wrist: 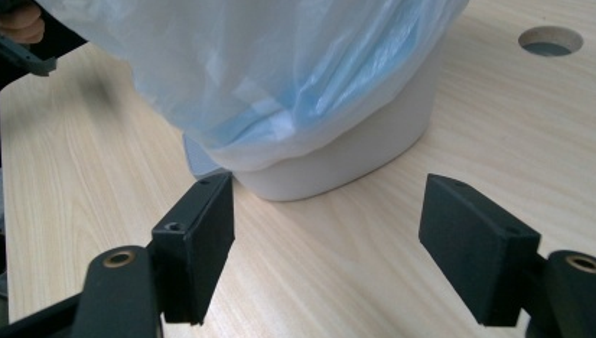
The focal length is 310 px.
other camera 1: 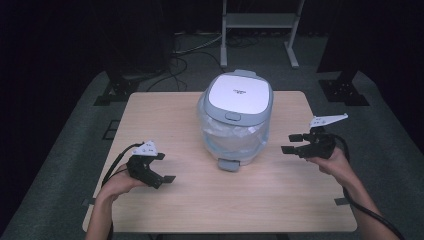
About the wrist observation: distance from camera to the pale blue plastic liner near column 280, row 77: 14 cm
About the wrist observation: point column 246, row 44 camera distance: 13 cm
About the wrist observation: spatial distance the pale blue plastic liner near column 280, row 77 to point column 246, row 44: 2 cm
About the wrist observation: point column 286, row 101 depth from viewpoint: 15 cm
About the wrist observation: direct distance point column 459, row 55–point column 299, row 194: 22 cm
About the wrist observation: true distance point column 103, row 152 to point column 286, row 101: 29 cm
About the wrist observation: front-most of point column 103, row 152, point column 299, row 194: Point column 299, row 194
